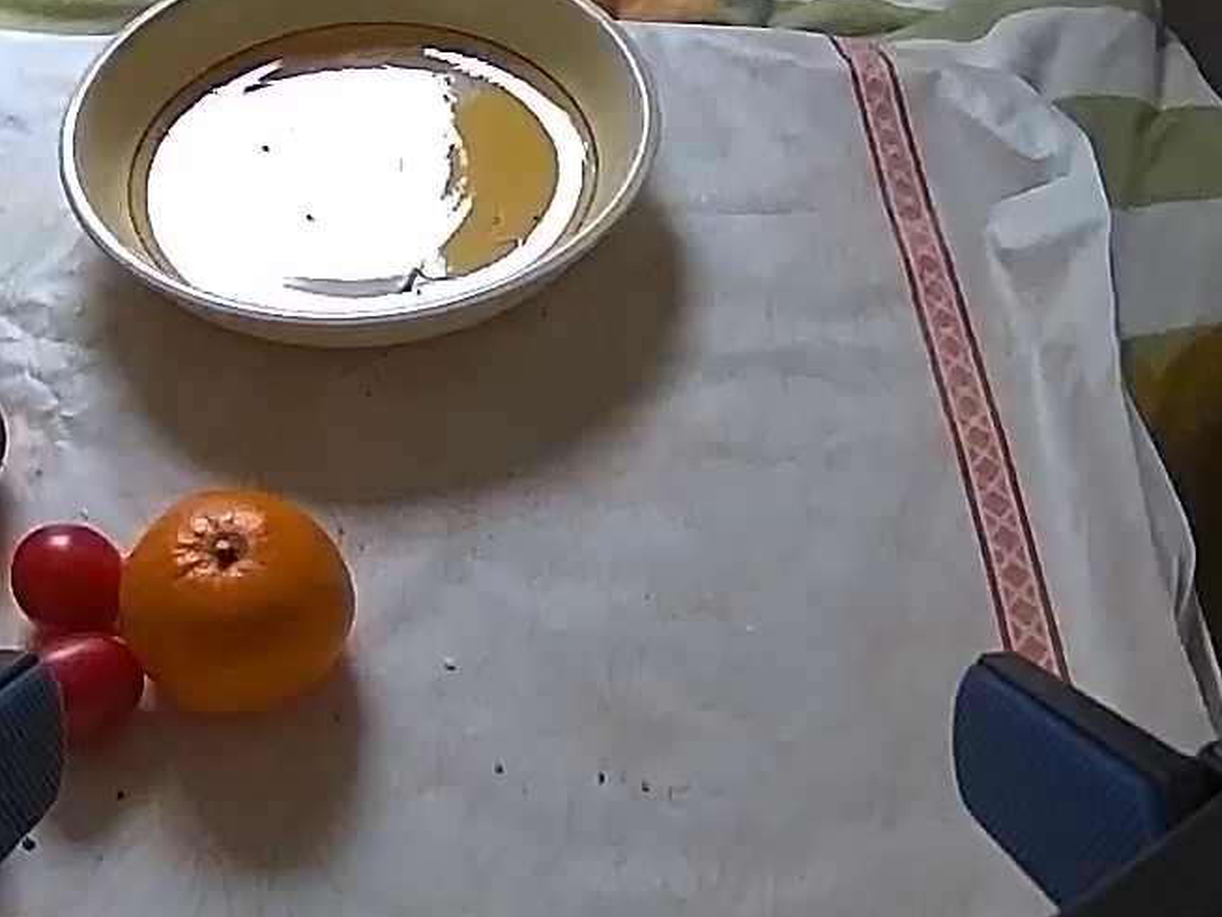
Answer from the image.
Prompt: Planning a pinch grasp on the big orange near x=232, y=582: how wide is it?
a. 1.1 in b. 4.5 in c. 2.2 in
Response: c

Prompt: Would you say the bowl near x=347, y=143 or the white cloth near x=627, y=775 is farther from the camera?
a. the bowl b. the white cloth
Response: a

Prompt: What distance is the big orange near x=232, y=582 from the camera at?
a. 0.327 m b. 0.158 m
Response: a

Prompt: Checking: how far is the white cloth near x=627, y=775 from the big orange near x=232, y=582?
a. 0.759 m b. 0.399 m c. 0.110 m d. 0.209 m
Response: c

